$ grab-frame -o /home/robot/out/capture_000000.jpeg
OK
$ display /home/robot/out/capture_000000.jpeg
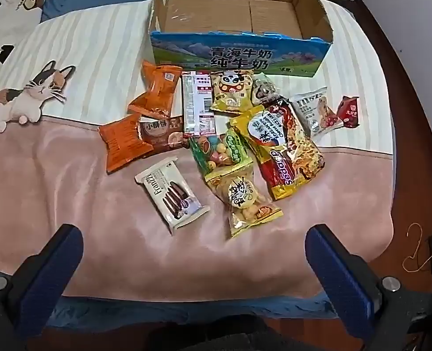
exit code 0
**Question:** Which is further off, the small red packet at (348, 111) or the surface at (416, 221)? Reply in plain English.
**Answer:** My answer is the surface at (416, 221).

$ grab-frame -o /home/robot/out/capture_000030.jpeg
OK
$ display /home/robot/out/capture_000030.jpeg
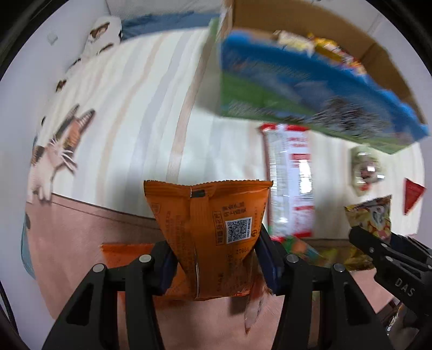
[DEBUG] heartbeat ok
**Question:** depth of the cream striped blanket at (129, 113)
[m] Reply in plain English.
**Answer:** 0.193 m, roughly.

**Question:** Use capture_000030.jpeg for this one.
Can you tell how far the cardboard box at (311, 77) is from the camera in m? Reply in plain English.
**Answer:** It's 0.108 m away.

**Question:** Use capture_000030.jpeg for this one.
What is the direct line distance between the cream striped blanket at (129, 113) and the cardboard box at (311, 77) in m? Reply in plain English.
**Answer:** That's roughly 0.221 m.

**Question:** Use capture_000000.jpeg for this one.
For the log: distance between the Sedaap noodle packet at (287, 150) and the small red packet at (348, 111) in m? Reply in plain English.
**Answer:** My estimate is 0.183 m.

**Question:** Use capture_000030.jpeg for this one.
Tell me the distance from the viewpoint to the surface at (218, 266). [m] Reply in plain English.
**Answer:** It's about 0.093 m away.

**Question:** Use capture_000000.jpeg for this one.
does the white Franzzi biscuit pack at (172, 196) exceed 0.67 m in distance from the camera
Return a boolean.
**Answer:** False

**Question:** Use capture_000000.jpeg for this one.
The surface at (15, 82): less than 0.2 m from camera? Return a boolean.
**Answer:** False

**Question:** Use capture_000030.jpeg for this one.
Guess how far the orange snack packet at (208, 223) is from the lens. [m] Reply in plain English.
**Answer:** Looks like 0.085 m.

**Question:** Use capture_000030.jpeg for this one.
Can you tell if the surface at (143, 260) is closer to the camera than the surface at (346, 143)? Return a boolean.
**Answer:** True

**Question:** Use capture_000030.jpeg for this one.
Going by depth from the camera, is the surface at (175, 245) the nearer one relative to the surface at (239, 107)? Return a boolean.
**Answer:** True

